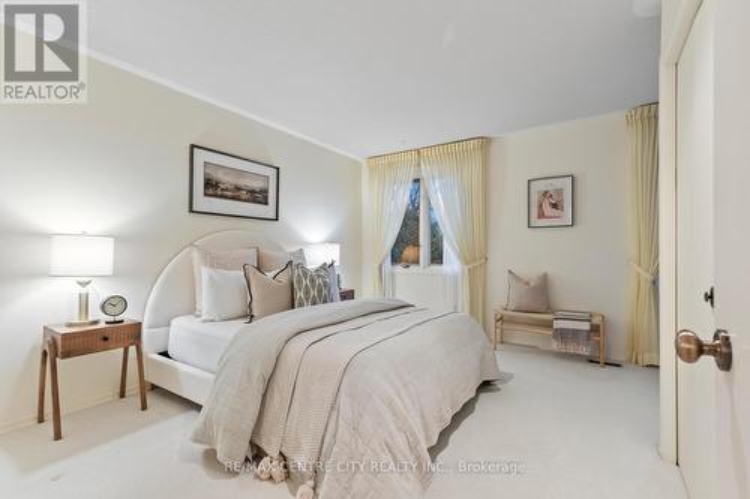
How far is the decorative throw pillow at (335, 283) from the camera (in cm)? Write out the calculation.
Endpoints: (332, 261), (336, 301)
Physical size ≈ 36.1 cm
Apparent size = √((336 - 332)² + (301 - 261)²) = 40 px
Focal length ≈ 350 px
Distance from the camera = focal length × physical size / apparent size = 350 × 36.1 / 40 = 315.9 cm
